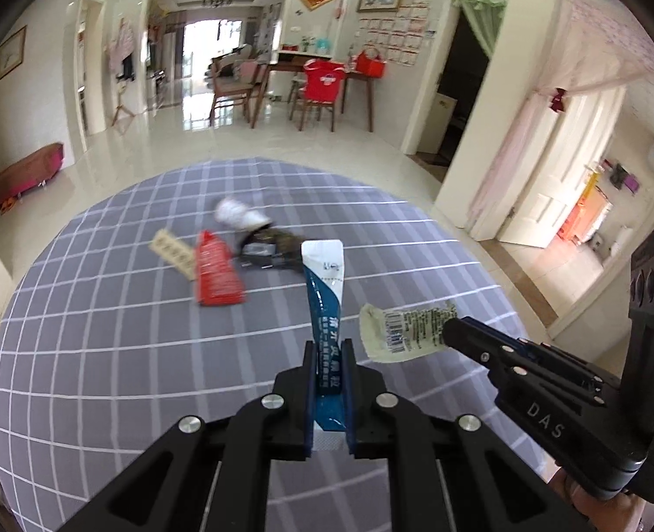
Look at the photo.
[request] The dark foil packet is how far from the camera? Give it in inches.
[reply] 8.5
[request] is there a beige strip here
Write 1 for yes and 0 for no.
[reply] 1
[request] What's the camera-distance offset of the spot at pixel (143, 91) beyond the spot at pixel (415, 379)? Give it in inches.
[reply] 94.7
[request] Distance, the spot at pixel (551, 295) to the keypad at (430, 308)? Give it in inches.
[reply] not in this picture
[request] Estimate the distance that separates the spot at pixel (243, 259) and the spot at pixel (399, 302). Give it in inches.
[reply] 5.4
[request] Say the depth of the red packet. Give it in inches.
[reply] 7.5
